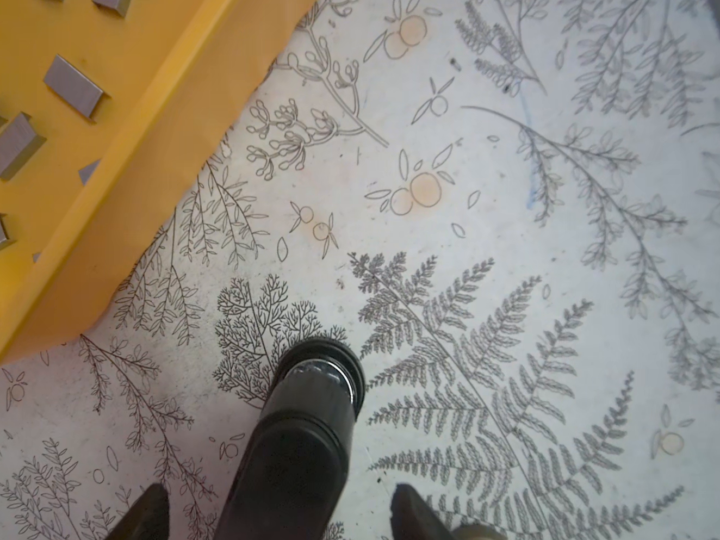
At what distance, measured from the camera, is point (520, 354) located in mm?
156

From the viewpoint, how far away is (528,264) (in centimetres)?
15.7

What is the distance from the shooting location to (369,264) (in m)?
0.153

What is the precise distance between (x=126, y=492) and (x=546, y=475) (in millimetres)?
180

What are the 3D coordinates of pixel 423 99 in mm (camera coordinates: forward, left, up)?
(156, -22, 62)

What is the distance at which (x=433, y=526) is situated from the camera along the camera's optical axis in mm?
78

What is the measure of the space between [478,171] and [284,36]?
8.8 centimetres

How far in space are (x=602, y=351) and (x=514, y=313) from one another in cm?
3.3

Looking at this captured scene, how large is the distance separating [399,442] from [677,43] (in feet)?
0.552

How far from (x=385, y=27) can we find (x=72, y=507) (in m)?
0.243

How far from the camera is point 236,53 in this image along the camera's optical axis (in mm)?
109

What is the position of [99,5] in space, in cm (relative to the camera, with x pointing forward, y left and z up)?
(14.2, 11.1, 10.6)

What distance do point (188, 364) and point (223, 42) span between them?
0.382 feet

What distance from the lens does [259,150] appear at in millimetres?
151

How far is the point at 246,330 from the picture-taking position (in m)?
0.150

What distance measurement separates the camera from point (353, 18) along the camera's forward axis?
6.08 inches

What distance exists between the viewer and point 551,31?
0.520ft

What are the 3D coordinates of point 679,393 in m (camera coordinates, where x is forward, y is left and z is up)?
(0.159, -0.113, -0.043)
